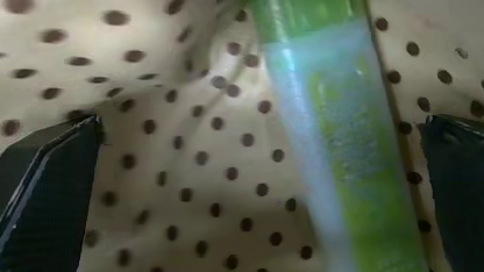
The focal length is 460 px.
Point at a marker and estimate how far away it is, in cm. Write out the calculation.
Location: (336, 157)
Edge pixels: (280, 117), (384, 85)
Apparent span = √((384 − 280)² + (117 − 85)²) = 109 px
Real span ≈ 2.4 cm
Distance from the camera = focal length × real span ÷ apparent span = 460 × 2.4 ÷ 109 = 10.1 cm
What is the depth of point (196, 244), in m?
0.113
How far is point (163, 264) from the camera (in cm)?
11.1
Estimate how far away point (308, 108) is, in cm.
10.1
